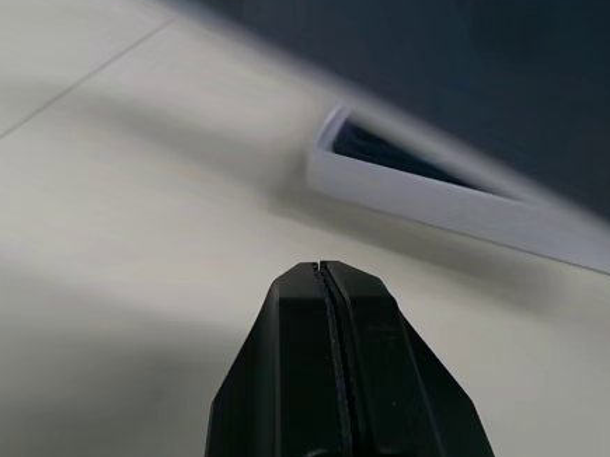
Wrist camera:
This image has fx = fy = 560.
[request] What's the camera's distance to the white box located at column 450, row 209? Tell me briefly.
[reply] 200mm or so.
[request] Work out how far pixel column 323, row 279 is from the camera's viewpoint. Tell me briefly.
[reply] Roughly 86mm from the viewpoint.
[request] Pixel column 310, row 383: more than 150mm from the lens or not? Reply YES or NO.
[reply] NO
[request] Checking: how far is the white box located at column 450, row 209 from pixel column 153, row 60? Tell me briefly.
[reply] Around 171mm.
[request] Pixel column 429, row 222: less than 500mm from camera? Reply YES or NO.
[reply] YES
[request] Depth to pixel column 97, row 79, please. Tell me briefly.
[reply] Looks like 264mm.
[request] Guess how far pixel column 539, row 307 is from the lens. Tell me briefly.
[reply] Estimated at 179mm.
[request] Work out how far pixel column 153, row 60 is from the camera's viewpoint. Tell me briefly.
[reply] Somewhere near 279mm.
